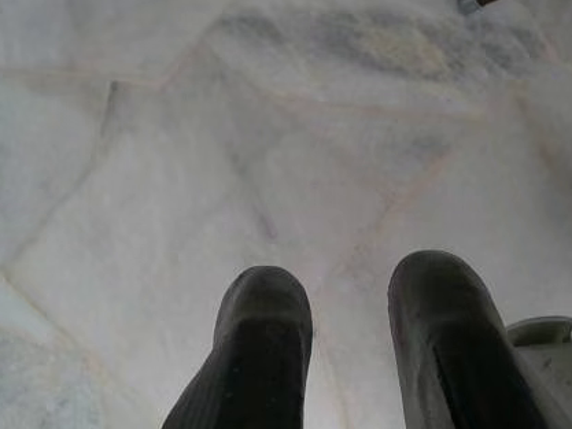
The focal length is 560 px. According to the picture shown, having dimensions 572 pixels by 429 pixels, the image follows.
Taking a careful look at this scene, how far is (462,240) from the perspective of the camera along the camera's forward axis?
23.89 inches

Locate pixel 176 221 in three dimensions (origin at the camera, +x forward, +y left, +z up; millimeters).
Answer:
(665, 129, -9)

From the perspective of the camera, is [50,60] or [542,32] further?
[50,60]

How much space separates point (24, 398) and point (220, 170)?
14.27 inches

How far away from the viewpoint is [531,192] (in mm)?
601

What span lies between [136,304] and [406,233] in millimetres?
325

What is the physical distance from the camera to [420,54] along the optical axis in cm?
63.5

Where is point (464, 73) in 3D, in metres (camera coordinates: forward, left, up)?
(0.625, -0.199, 0.158)

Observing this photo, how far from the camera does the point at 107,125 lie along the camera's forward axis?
0.69m

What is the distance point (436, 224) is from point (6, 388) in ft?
1.80

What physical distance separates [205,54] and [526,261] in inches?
17.27

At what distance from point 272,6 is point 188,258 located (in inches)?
12.23

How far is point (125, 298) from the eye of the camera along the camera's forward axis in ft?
2.18

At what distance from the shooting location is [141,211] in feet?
2.21

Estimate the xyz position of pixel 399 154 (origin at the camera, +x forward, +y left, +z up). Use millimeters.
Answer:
(627, -128, 67)

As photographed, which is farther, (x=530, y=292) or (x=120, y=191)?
(x=120, y=191)

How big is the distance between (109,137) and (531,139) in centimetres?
49.0

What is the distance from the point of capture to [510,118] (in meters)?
0.61

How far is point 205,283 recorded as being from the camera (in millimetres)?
651

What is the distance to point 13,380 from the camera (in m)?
0.68

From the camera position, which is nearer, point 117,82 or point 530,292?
point 530,292
